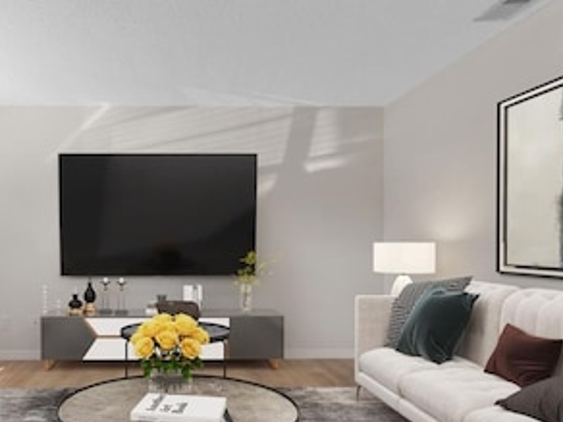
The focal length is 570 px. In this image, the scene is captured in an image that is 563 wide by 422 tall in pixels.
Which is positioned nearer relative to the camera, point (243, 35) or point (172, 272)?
point (243, 35)

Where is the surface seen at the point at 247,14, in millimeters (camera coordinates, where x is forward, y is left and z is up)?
(3483, 222, 1165)

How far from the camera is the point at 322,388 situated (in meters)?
4.59

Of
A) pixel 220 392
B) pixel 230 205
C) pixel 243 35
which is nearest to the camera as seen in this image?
pixel 220 392

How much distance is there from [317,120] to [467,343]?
285 cm

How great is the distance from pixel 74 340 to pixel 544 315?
364 cm

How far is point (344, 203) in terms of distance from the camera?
6.01 m

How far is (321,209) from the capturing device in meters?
5.96

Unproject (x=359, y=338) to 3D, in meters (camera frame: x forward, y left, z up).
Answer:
(4.25, -0.53, -0.92)

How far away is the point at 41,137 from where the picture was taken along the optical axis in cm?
534

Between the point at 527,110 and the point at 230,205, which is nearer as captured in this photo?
the point at 527,110

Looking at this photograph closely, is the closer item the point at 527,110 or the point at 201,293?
the point at 527,110

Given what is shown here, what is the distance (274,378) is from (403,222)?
188 centimetres

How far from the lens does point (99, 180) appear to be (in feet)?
17.6

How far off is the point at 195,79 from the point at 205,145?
1012 mm

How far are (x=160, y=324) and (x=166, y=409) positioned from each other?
41 centimetres

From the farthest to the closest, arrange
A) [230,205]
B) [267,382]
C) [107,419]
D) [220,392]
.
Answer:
[230,205] → [267,382] → [220,392] → [107,419]

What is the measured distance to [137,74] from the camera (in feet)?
14.9

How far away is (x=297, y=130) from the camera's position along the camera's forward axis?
5.93m

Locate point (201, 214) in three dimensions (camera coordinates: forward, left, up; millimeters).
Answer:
(5560, 802, -40)

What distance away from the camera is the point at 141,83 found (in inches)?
189

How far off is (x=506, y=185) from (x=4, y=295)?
14.3 ft

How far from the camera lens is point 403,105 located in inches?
224
